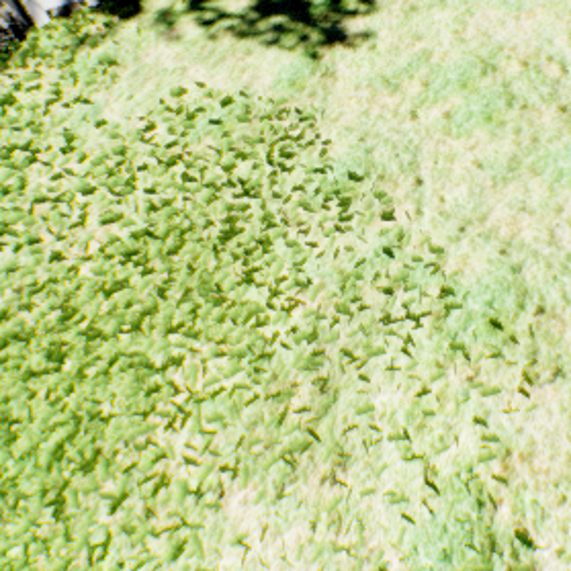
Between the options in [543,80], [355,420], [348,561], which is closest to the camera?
[348,561]

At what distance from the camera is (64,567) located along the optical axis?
3612 millimetres

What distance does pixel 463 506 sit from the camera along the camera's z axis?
313 centimetres

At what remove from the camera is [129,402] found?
4.00 meters

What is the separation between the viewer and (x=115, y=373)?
416 cm

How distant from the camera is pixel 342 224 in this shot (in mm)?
4373

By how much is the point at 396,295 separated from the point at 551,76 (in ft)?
7.48

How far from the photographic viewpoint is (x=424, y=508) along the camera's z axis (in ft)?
10.5

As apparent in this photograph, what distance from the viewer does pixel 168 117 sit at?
5623 mm

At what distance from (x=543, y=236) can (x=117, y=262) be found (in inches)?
112

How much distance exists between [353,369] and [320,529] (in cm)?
81

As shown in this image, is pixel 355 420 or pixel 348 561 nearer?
pixel 348 561

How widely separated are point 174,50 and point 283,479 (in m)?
4.49

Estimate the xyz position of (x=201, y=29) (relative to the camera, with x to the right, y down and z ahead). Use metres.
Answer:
(-0.84, -2.60, 6.50)

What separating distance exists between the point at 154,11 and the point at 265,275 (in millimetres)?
4210

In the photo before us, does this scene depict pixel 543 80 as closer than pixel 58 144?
Yes

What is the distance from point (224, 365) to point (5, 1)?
206 inches

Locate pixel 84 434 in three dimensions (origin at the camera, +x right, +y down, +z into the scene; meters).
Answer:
(-1.05, 0.76, 4.01)

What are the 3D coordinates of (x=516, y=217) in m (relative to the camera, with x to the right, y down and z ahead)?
(1.46, -0.42, 3.96)

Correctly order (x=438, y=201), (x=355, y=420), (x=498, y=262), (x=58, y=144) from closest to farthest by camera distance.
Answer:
(x=355, y=420) < (x=498, y=262) < (x=438, y=201) < (x=58, y=144)

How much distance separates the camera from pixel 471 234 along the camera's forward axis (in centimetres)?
399

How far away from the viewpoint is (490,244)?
3907mm
